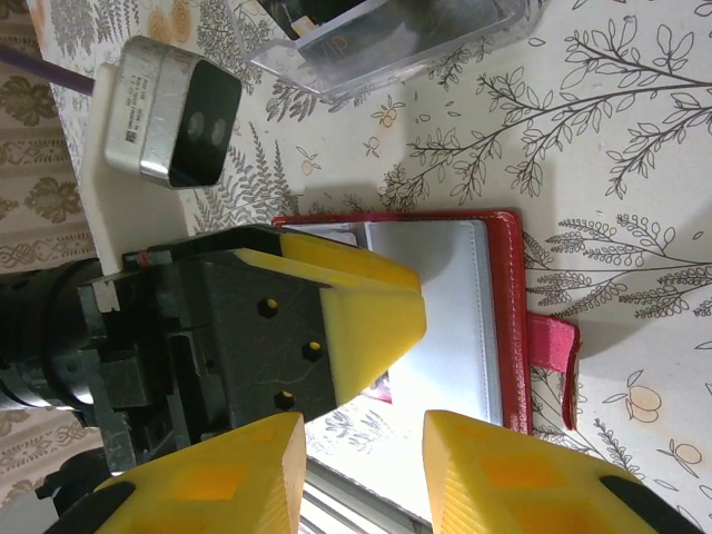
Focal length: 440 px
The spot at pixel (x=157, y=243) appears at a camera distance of 16 centimeters.
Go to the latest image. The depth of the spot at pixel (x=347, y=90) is 20 centimeters.
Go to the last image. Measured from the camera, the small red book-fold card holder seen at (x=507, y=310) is 17 centimeters away.
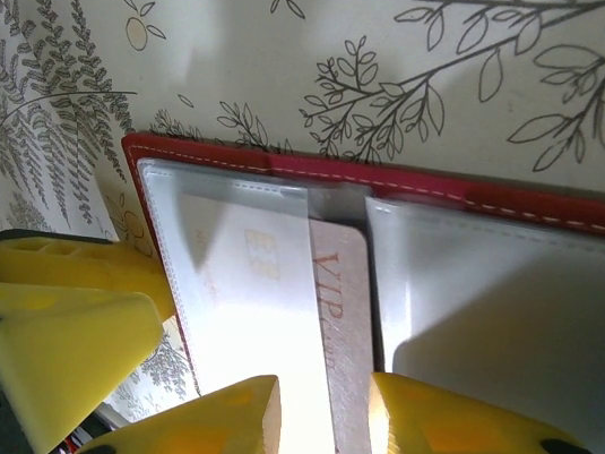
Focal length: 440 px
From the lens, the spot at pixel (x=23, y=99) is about 17 centimeters away.
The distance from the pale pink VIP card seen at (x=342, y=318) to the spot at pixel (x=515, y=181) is 5 centimeters.
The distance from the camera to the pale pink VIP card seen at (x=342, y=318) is 10 centimeters.
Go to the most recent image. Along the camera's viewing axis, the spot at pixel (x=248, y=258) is 11 centimeters out.
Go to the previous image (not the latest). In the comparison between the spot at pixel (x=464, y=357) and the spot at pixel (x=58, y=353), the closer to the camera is the spot at pixel (x=58, y=353).
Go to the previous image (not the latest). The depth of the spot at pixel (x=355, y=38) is 16 centimeters.
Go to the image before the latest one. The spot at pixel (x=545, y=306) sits 16 centimeters from the camera.
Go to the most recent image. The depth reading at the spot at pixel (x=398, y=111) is 8 centimeters.
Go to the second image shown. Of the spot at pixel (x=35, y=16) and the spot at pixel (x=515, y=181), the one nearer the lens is the spot at pixel (x=515, y=181).
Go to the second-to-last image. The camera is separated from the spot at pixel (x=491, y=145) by 16 centimeters.
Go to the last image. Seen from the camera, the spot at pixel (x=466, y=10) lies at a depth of 6 centimeters.
